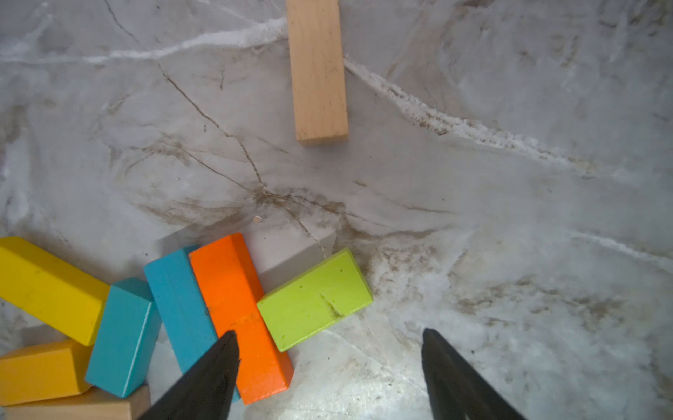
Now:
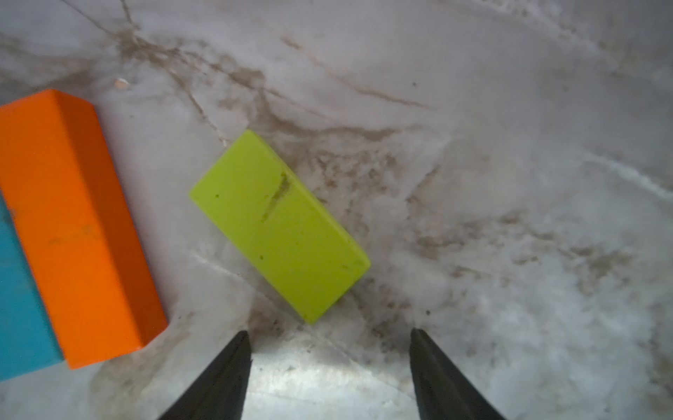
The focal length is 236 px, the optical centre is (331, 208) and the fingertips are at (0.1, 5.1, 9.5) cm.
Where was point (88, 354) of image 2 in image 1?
[255, 394]
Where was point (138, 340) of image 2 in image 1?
[284, 384]
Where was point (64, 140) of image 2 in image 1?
[238, 264]
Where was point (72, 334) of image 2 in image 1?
[245, 382]
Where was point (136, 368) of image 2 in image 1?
[274, 402]
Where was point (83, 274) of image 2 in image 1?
[251, 344]
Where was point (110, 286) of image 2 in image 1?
[267, 350]
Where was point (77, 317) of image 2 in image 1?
[248, 371]
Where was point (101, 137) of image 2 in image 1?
[248, 254]
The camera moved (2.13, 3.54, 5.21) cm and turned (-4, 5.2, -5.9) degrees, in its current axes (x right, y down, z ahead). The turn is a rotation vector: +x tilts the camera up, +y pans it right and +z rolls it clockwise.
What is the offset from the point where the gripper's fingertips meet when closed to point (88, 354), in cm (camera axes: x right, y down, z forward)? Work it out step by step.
In image 1: (255, 394)
Lens distortion: small
With the camera's turn undone = (255, 394) rotated by (4, -5.2, 5.9) degrees = (217, 365)
Parallax in x = 217 - 88 = 129 px
Pixels from centre = 217 - 331 = -114 px
Depth = (focal length × move right - pixels from centre × move ahead) / parallax = (236 × 2.13 - (-114) × 5.21) / 129 = (502.68 - (-593.94)) / 129 = 1096.62 / 129 = 8.5 cm
Right of the camera ≈ -8.8 cm
Down from the camera ≈ 4.9 cm
From the fingertips = (right, down, depth) - fingertips = (-8.8, 4.9, 8.5) - (0.1, 5.1, 9.5) = (-8.9, -0.2, -1.0) cm
Would closing now pinch that exact spot? no
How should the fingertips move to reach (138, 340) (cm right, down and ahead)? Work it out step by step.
In image 1: (284, 384)
Lens distortion: small
With the camera's turn undone = (284, 384) rotated by (4, -5.2, 5.9) degrees = (247, 357)
Parallax in x = 247 - 138 = 109 px
Pixels from centre = 247 - 331 = -84 px
Depth = (focal length × move right - pixels from centre × move ahead) / parallax = (236 × 2.13 - (-84) × 5.21) / 109 = (502.68 - (-437.64)) / 109 = 940.32 / 109 = 8.6 cm
Right of the camera ≈ -7.1 cm
Down from the camera ≈ 4.5 cm
From the fingertips = (right, down, depth) - fingertips = (-7.1, 4.5, 8.6) - (0.1, 5.1, 9.5) = (-7.2, -0.6, -0.9) cm
Would closing now pinch that exact spot? no
